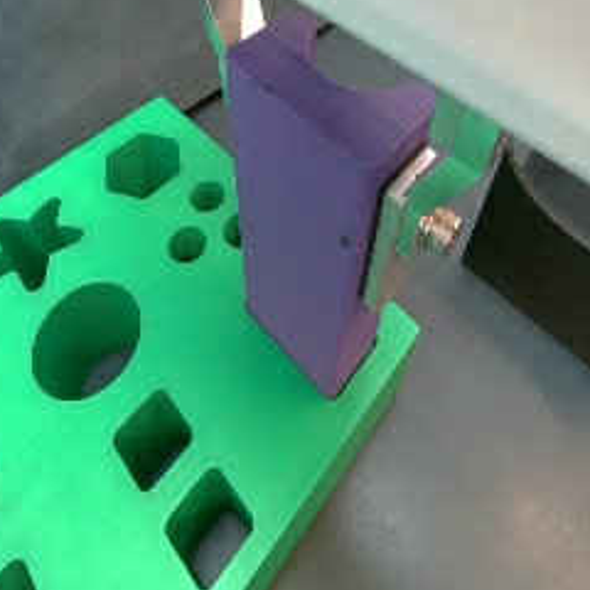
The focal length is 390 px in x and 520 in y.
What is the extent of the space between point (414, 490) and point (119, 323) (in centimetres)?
17.6

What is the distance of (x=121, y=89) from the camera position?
34.5 cm

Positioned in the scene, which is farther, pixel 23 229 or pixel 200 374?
pixel 23 229

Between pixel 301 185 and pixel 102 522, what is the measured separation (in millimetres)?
122

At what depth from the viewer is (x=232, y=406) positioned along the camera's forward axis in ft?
0.552

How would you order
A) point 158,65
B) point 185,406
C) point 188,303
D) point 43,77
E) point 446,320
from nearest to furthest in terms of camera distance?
1. point 185,406
2. point 188,303
3. point 446,320
4. point 43,77
5. point 158,65

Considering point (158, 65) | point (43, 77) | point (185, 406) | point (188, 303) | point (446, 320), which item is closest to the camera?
point (185, 406)

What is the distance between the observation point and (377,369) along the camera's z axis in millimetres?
177

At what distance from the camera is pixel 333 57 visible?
15.85 inches

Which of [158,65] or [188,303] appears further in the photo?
[158,65]

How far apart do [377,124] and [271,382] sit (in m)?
0.100

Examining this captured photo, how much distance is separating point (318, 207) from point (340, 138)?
0.020m

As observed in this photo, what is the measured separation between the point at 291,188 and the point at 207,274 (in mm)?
93

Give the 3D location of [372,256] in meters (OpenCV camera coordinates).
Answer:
(0.024, -0.009, 0.122)

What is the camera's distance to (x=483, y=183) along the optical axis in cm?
31.4

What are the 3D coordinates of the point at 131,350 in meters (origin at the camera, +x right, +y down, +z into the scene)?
(-0.099, 0.025, 0.231)

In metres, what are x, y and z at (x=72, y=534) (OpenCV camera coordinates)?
(-0.085, 0.068, 0.144)

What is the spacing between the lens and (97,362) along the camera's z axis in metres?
0.227

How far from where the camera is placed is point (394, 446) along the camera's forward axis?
0.694ft

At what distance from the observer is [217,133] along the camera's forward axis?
34.9 centimetres

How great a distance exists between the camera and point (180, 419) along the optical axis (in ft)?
0.572

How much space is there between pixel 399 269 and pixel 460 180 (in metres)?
0.037

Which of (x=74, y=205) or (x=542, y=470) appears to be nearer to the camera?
(x=542, y=470)
